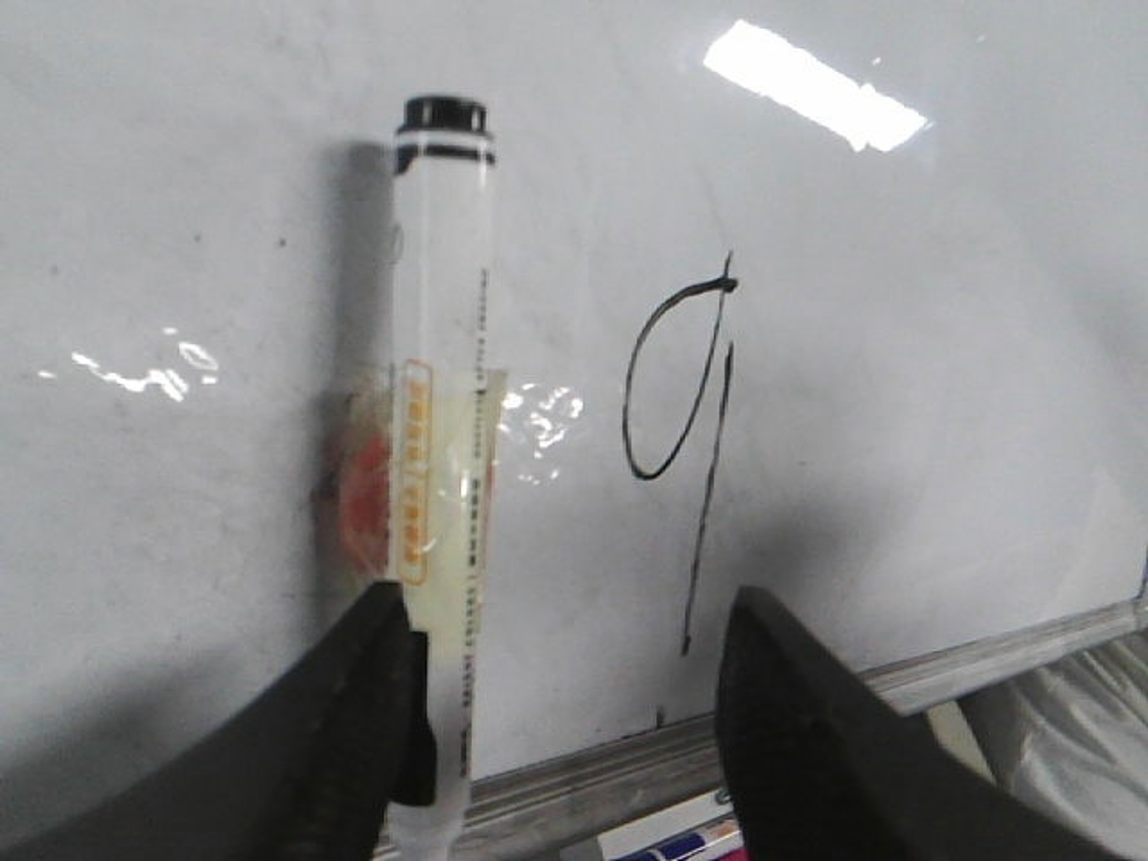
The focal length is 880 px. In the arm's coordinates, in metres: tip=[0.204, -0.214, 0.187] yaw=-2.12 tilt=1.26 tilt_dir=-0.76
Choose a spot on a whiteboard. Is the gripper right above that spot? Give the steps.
Whiteboard: pixel (930, 479)
Going straight down, the gripper lands at: (438, 750)
Offset right in the picture ≈ 0.157 m
Offset up in the picture ≈ 0.131 m
Picture right, in the arm's axes = (cos(yaw), sin(yaw)) = (cos(-2.12), sin(-2.12)) = (-0.522, -0.853)
Picture up, in the arm's axes = (-sin(yaw), cos(yaw)) = (0.853, -0.522)
Move = offset right × picture right + offset up × picture up = 0.157 × (-0.522, -0.853) + 0.131 × (0.853, -0.522) = (0.030, -0.202) m
Target = tip + move = (0.204, -0.214) + (0.030, -0.202) = (0.234, -0.416) m
Length of the move = √(0.030² + (-0.202)²) = 0.204 m
Lined up (within 0.02 m)? 0.204 ≥ 0.02, so no
